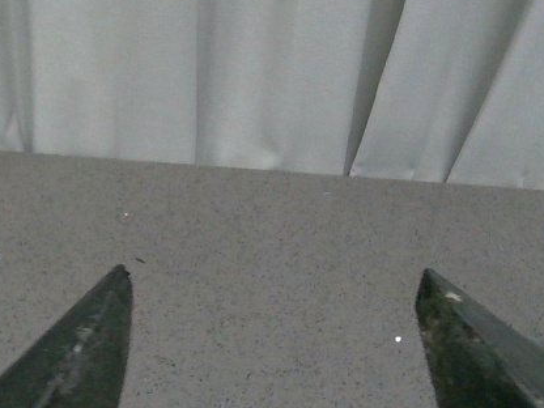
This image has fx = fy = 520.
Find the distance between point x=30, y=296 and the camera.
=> 44.3 centimetres
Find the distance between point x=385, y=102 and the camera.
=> 60.3 centimetres
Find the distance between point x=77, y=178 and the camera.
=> 59.5 centimetres
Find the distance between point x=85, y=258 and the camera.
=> 48.9 centimetres
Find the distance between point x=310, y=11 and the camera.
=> 54.5 centimetres
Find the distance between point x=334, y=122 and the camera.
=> 62.2 centimetres
